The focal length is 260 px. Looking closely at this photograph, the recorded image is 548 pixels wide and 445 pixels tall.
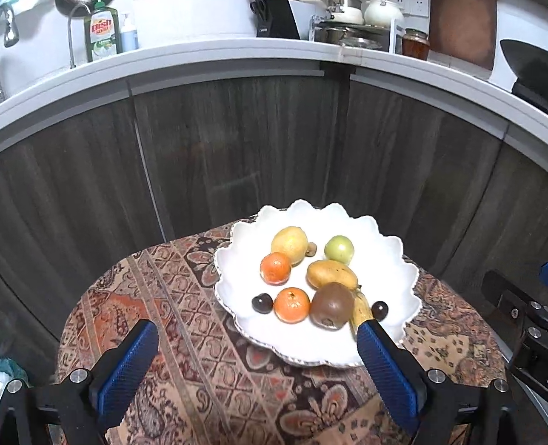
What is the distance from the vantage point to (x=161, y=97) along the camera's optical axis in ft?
1.22

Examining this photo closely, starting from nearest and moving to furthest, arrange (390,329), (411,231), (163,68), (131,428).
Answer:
(131,428) → (390,329) → (163,68) → (411,231)

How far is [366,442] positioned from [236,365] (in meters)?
0.19

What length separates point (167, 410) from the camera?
224 millimetres

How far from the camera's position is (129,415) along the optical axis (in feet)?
0.68

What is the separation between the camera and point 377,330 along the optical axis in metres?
0.10

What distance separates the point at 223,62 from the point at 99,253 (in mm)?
438

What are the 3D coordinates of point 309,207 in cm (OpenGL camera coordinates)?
(6.0, 2.5, -44.2)

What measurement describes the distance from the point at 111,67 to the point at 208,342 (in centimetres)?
41.8

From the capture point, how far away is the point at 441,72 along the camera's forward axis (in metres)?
0.31

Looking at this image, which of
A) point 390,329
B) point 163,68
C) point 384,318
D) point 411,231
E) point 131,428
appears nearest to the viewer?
point 131,428

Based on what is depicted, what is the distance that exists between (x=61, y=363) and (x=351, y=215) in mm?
688

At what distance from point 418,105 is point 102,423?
54.1 centimetres

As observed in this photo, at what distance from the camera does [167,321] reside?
32.4cm

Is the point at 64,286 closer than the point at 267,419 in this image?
No

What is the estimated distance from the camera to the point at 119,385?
6.3 cm

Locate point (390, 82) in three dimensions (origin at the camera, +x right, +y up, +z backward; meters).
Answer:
(0.228, 0.276, -0.420)

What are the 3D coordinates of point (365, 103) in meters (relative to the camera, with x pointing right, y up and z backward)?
(0.197, 0.258, -0.498)

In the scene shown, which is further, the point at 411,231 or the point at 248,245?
the point at 411,231

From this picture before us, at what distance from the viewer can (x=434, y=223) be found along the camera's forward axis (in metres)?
0.44

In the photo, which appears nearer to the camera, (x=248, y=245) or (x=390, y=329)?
(x=390, y=329)

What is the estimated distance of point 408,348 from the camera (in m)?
0.30

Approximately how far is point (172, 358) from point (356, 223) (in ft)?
1.14
